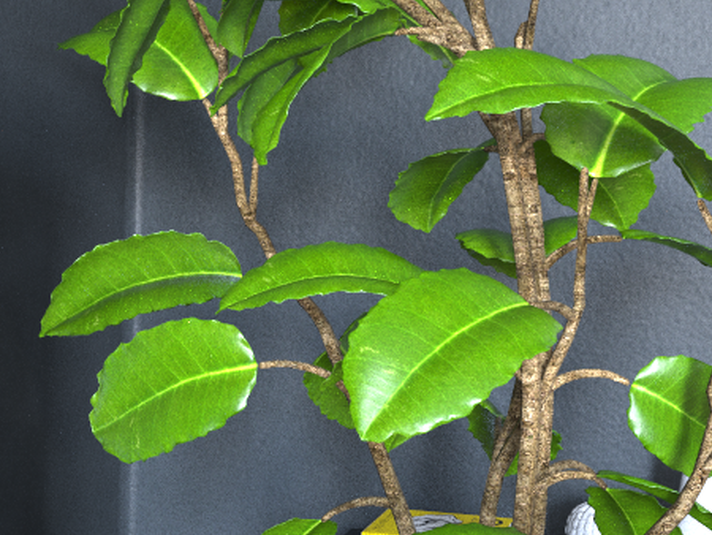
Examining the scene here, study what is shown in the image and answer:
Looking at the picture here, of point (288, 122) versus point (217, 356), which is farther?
point (288, 122)

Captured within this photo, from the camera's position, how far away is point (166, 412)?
124 cm

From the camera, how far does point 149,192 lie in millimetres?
2393

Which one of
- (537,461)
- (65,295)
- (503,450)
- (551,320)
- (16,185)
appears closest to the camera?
(551,320)

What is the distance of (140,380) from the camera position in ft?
3.97

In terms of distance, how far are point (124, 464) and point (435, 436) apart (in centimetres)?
54

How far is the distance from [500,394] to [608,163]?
1183 millimetres

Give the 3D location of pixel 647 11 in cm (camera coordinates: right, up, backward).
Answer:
(46, 40, -217)

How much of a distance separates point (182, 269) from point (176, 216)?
3.12 feet

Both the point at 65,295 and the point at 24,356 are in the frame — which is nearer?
the point at 65,295

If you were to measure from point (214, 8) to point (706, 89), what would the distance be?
4.38 ft

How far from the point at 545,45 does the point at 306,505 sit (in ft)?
2.79

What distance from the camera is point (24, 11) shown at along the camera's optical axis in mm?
2004

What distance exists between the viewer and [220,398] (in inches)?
50.0

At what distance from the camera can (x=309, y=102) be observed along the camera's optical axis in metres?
2.31

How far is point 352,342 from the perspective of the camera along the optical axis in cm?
98

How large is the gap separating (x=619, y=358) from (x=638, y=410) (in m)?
1.04

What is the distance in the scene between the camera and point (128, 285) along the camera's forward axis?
4.77 ft

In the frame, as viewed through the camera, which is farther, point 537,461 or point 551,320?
point 537,461

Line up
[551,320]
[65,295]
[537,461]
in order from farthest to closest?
[65,295], [537,461], [551,320]

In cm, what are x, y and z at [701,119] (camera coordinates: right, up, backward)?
(28, 12, -112)

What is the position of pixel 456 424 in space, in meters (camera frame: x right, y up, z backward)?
(0.16, -0.25, -2.29)

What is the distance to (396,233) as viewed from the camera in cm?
229
